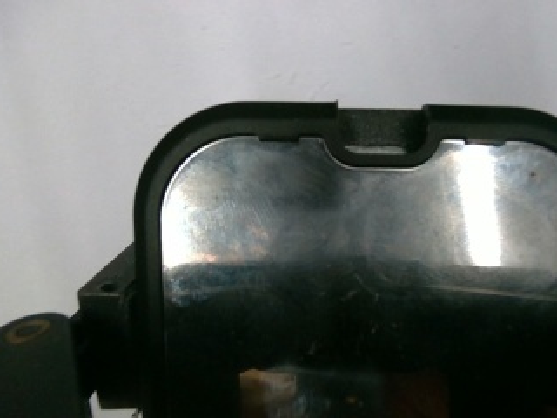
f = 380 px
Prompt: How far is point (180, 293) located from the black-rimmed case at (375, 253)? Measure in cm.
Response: Close to 3.8 centimeters.

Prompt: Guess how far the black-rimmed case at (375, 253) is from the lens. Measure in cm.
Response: About 7.0 centimeters.

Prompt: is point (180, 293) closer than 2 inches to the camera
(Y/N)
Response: N

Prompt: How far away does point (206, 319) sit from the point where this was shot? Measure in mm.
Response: Estimated at 74 millimeters.

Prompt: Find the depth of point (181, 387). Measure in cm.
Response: 7.6 centimeters from the camera.

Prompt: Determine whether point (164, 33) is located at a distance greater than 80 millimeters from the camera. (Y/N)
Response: Y

